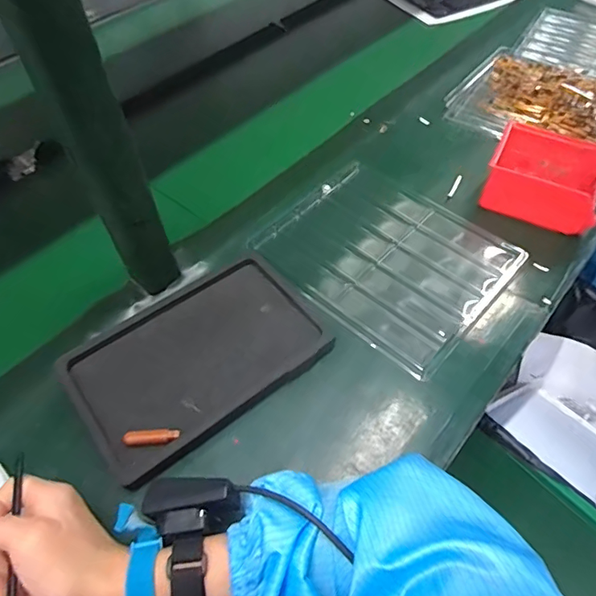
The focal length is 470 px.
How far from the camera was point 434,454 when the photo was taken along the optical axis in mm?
422

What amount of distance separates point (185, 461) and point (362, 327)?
0.229 m

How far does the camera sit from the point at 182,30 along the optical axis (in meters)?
1.060

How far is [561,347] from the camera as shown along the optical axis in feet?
2.737

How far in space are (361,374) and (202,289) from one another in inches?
7.99

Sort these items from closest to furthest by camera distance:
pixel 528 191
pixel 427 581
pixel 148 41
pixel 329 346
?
pixel 427 581 → pixel 329 346 → pixel 528 191 → pixel 148 41

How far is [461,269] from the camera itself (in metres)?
0.568

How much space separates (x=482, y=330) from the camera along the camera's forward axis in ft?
1.671

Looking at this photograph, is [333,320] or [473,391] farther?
[333,320]

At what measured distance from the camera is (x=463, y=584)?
27.5 cm

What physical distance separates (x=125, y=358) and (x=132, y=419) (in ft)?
0.227

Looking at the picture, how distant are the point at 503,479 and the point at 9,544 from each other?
530 millimetres

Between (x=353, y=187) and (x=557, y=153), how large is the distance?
0.268 m

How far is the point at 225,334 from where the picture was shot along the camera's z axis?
501mm

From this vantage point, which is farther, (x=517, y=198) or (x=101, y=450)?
(x=517, y=198)

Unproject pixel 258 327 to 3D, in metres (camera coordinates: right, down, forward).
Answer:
(-0.043, 0.032, 0.502)

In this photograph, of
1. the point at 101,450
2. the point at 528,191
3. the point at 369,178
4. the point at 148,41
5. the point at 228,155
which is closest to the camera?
the point at 101,450

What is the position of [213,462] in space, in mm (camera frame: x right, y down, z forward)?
(-80, 155, 438)

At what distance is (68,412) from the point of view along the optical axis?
1.478 feet

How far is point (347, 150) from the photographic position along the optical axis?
2.197ft

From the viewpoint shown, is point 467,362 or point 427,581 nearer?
point 427,581

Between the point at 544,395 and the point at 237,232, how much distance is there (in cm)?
58.3

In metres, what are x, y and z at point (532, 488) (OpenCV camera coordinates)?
(0.284, 0.230, 0.563)
